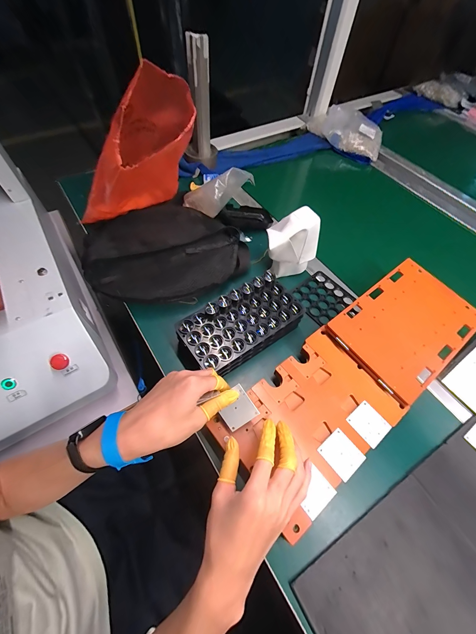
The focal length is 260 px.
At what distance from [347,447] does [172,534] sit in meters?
0.380

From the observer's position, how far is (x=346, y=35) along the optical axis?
0.752m

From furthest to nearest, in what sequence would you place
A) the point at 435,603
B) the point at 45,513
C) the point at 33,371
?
1. the point at 33,371
2. the point at 45,513
3. the point at 435,603

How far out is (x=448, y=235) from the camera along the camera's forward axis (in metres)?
0.653

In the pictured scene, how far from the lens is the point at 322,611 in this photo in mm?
288

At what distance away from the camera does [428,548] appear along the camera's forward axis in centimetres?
32.1

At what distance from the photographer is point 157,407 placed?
0.293 meters

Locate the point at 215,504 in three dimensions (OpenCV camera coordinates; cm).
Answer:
(-2.5, 20.2, 28.3)

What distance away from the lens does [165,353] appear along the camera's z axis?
0.484 m

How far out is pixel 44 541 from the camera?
384 mm

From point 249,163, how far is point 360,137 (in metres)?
0.339

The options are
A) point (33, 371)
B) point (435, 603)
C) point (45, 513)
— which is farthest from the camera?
point (33, 371)

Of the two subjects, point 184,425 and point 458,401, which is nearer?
point 184,425

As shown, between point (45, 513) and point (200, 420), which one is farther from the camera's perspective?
point (45, 513)

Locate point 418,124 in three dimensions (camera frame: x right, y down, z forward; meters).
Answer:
(0.733, -0.782, 1.078)

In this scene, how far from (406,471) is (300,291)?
0.324 metres

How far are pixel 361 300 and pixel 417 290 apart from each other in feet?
0.354

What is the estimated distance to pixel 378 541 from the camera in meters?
0.318

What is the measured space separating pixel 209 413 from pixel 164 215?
0.406 m

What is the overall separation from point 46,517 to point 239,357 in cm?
38.8

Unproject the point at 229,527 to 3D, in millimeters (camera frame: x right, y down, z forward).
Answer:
(-9, 209, 259)

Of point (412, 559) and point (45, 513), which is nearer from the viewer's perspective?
point (412, 559)

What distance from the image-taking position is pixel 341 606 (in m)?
0.290
